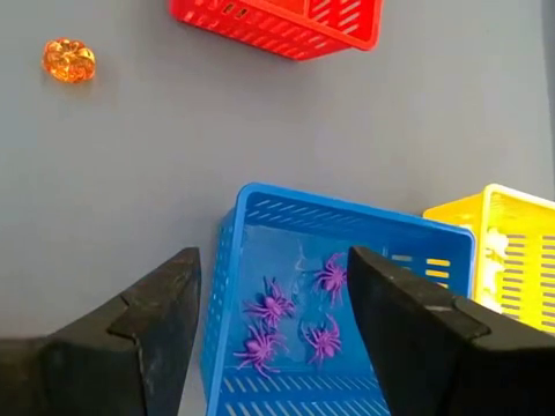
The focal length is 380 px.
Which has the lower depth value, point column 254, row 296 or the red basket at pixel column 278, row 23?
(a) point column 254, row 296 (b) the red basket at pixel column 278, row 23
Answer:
b
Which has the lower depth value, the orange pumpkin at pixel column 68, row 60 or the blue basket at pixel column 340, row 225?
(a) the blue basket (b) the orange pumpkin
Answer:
b
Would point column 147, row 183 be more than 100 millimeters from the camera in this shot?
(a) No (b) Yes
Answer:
b
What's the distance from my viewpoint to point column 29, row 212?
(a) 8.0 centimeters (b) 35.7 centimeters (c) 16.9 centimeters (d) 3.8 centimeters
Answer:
c
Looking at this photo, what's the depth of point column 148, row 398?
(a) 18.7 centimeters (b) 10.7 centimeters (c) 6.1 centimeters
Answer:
c
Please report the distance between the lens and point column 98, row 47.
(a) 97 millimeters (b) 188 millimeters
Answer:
b
